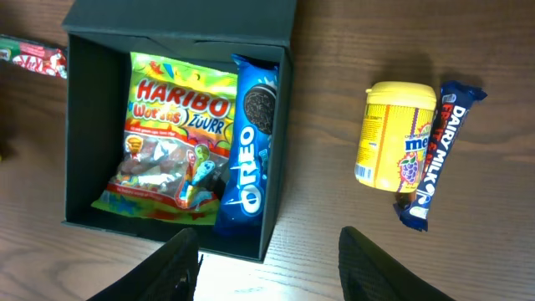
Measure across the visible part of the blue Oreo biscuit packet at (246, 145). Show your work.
Physical span ~ 16.3 cm
Opposite edges: (238, 233), (255, 63)
Span in pixels = sqrt((255 - 238)**2 + (233 - 63)**2) = 171 px
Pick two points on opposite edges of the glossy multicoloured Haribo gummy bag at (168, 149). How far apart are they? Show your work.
Physical span ~ 17.3 cm
Opposite edges: (152, 218), (190, 64)
Span in pixels = sqrt((190 - 152)**2 + (218 - 64)**2) = 159 px
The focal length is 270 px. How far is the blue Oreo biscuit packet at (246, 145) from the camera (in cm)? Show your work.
Depth = focal length * physical span / span in pixels = 270 * 16.3 / 171 = 25.7 cm
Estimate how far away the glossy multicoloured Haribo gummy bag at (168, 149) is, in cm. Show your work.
Depth = focal length * physical span / span in pixels = 270 * 17.3 / 159 = 29.4 cm
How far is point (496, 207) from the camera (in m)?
0.27
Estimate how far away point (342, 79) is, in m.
0.28
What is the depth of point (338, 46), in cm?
27.8
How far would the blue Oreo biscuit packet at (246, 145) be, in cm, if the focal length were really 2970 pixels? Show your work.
Depth = focal length * physical span / span in pixels = 2970 * 16.3 / 171 = 283.1 cm
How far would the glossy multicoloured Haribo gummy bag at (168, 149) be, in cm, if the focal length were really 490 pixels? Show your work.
Depth = focal length * physical span / span in pixels = 490 * 17.3 / 159 = 53.3 cm
